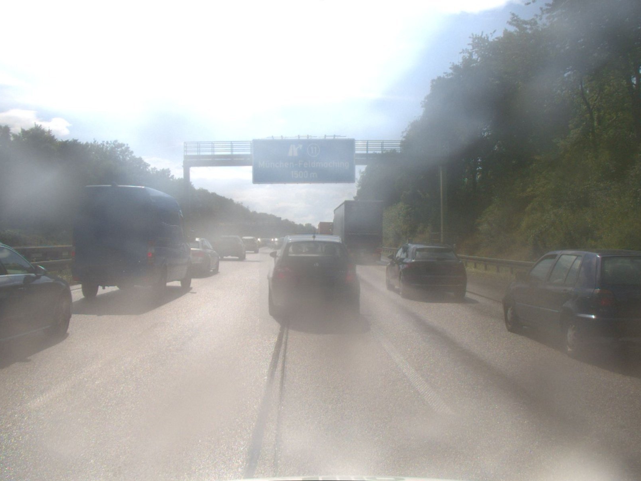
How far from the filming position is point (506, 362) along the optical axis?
8251 mm

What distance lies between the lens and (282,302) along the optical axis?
37.8 feet

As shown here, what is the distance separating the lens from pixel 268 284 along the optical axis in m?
11.5

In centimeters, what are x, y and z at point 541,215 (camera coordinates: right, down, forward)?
(1226, -132, 3591)

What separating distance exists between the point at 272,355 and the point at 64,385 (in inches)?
116

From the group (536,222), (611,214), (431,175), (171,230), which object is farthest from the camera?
(431,175)

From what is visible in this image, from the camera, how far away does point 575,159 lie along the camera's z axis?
4079 cm

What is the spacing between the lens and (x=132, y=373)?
7.21 m

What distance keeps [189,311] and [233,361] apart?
5.50 meters

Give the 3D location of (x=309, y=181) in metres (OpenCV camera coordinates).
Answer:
(-0.83, -4.40, 50.38)

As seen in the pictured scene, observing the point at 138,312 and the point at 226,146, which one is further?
the point at 226,146

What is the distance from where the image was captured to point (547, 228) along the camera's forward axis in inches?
1284

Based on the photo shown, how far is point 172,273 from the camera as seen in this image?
55.9 feet

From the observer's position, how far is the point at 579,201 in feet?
108

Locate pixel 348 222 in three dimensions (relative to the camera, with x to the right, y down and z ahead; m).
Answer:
(1.82, -1.12, 42.60)

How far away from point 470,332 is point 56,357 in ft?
20.8

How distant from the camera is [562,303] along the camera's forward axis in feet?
29.4

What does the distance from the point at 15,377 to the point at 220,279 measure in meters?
16.6

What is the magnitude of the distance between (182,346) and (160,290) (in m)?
6.68

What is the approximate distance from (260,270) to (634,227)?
62.5 feet

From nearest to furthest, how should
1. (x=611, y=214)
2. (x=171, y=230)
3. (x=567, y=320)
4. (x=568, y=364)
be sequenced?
(x=568, y=364)
(x=567, y=320)
(x=171, y=230)
(x=611, y=214)

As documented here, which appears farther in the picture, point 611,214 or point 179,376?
point 611,214

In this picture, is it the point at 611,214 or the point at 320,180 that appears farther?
the point at 320,180
